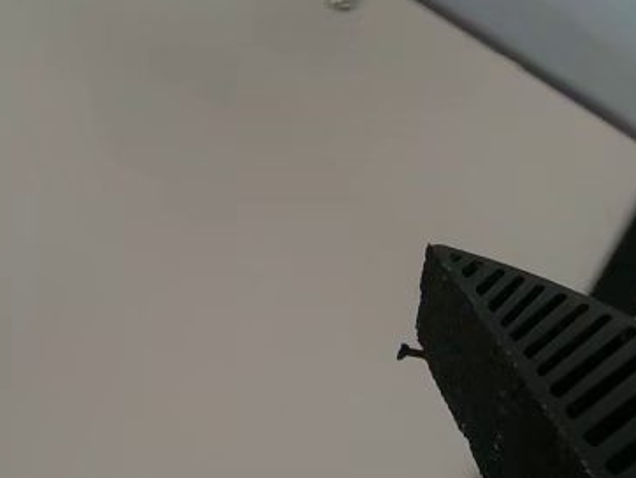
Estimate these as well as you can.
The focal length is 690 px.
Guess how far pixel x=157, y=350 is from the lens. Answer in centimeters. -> 27.6 cm
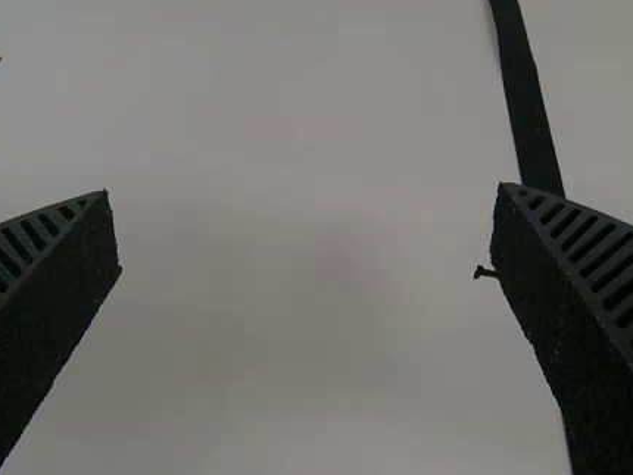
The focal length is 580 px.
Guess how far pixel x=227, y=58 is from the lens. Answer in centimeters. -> 41.3 cm
